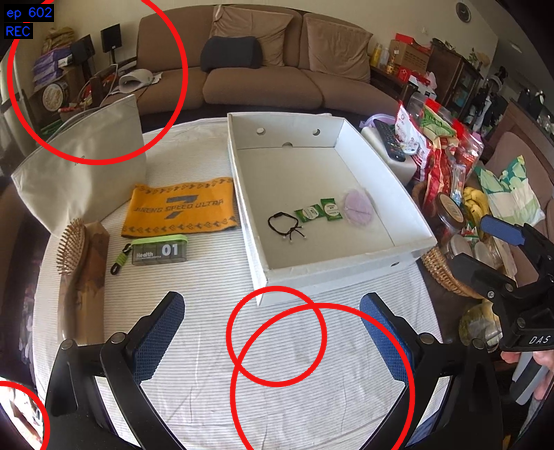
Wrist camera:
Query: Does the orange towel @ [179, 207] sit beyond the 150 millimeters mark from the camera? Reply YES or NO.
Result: YES
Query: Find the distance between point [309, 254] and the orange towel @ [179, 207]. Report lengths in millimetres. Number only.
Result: 253
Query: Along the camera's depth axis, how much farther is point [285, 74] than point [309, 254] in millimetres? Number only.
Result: 658
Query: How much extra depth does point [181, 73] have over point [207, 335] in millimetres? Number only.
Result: 671
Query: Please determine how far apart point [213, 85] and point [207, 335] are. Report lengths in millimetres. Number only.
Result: 1070
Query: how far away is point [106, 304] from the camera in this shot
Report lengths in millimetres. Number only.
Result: 260
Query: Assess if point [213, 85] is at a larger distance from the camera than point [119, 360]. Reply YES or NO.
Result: YES
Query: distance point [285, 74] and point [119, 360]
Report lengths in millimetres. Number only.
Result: 1372
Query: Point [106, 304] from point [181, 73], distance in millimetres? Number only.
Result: 1289
